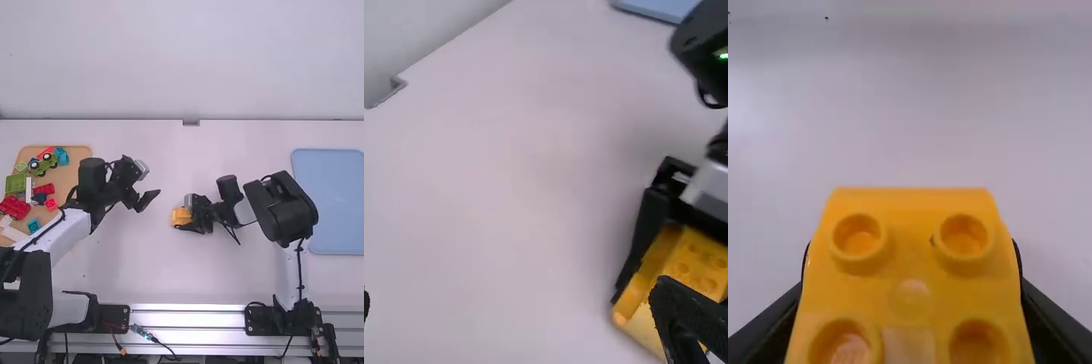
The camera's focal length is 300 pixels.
Straight-line distance, gripper fingertips to the bracket at 384,92 (millimetres)? Format: JSON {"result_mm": 385}
